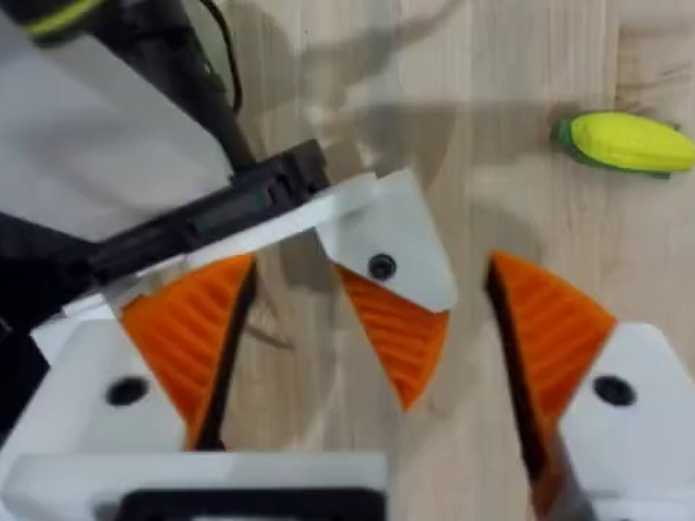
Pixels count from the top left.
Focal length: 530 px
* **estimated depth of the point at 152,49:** 19.3cm
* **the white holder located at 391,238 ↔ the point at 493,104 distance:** 20.1cm
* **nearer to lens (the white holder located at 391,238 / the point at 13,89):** the point at 13,89
